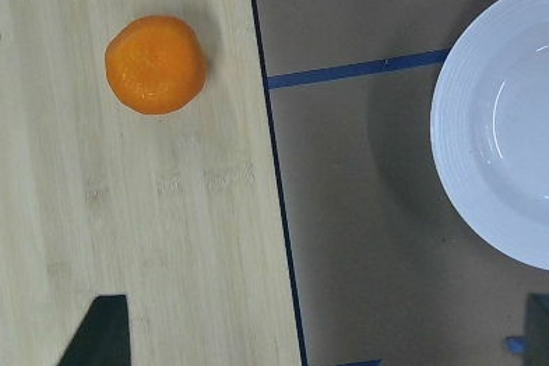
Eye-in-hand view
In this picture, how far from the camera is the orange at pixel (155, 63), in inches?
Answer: About 17.6 in.
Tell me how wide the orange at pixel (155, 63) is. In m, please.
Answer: About 0.070 m.
